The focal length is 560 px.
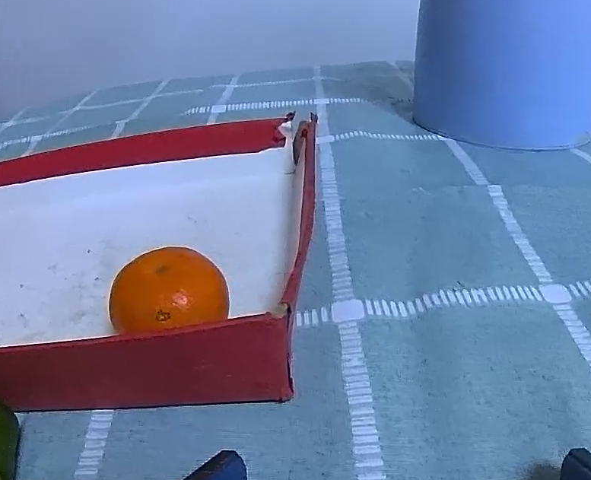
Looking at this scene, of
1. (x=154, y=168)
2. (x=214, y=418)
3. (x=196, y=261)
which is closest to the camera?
(x=214, y=418)

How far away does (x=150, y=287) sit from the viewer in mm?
191

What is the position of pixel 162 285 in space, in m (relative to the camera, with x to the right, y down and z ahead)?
(-0.046, 0.014, 0.191)

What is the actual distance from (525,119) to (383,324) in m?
0.234

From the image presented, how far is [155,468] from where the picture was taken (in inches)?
6.45

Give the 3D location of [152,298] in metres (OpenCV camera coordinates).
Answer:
(-0.049, 0.019, 0.189)

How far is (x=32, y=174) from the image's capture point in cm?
34.4

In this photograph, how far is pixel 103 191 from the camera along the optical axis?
344 millimetres

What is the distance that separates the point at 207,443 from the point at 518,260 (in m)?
0.160

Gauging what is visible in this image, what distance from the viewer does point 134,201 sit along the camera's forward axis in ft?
1.090

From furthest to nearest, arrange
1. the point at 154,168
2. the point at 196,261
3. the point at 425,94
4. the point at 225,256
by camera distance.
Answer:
the point at 425,94 → the point at 154,168 → the point at 225,256 → the point at 196,261

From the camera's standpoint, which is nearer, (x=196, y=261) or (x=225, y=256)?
(x=196, y=261)

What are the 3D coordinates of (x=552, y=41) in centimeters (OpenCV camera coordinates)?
(16.9, -14.3, 34.8)

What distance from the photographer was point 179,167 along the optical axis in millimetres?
340

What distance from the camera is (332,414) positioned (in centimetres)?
17.7

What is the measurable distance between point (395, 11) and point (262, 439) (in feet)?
3.142

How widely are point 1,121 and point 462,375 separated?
63.9cm

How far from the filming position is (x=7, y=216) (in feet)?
1.125

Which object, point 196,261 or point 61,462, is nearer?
point 61,462

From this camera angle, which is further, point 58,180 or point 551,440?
point 58,180

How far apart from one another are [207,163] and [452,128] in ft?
0.588

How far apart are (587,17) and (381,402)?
1.061ft

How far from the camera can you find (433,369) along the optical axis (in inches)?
7.45
